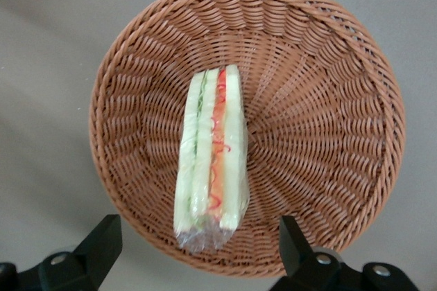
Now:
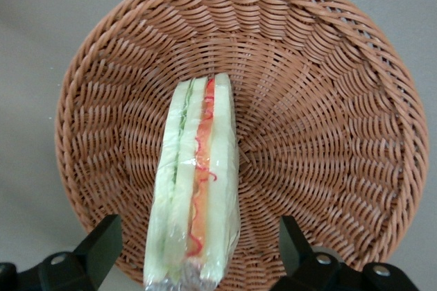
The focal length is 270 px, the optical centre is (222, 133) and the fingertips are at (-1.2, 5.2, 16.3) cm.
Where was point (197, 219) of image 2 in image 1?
[215, 181]
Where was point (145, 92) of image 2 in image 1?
[164, 83]
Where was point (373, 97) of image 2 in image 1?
[359, 82]
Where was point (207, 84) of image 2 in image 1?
[219, 74]
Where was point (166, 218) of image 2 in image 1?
[190, 181]
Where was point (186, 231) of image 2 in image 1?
[207, 190]
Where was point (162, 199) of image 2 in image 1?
[186, 166]
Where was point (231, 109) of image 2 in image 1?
[240, 94]
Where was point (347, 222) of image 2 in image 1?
[341, 192]
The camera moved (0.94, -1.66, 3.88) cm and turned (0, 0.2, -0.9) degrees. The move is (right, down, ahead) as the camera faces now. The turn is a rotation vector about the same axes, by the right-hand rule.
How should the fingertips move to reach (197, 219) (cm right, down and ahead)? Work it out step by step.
Match in image 1: (215, 181)
Lens distortion: small
Corrected for the turn = (215, 181) rotated by (0, -0.2, 0.9) degrees = (213, 181)
Disparity in y = 181 - 219 = -38 px
Pixels from centre = 181 - 133 = 48 px
Depth = (focal length * move down - pixels from centre * move ahead) / disparity = (270 * (-1.66) - 48 * 3.88) / (-38) = (-448.2 - 186.24) / (-38) = -634.44 / (-38) = 16.7 cm
Right of the camera = (x - centre x) * depth / focal length = (197 - 222) * 16.7 / 270 = -1.5 cm
Down from the camera = (y - centre y) * depth / focal length = (219 - 133) * 16.7 / 270 = 5.3 cm
From the fingertips = (right, down, depth) - fingertips = (-1.5, 5.3, 16.7) - (-1.2, 5.2, 16.3) = (-0.3, 0.1, 0.4) cm
Between the fingers? yes
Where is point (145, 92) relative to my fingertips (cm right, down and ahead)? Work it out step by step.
Match in image 1: (164, 83)
Lens distortion: small
Corrected for the turn = (164, 83) rotated by (0, -0.2, 0.9) degrees = (164, 82)
Disparity in x = 164 - 145 = 19 px
Pixels from centre = 164 - 222 = -58 px
Depth = (focal length * move right - pixels from centre * move ahead) / disparity = (270 * 0.94 - (-58) * 3.88) / 19 = (253.8 - (-225.04)) / 19 = 478.84 / 19 = 25.2 cm
Right of the camera = (x - centre x) * depth / focal length = (145 - 222) * 25.2 / 270 = -7.2 cm
Down from the camera = (y - centre y) * depth / focal length = (92 - 133) * 25.2 / 270 = -3.8 cm
From the fingertips = (right, down, depth) - fingertips = (-7.2, -3.8, 25.2) - (-1.2, 5.2, 16.3) = (-6.0, -9.0, 8.9) cm
Between the fingers? no
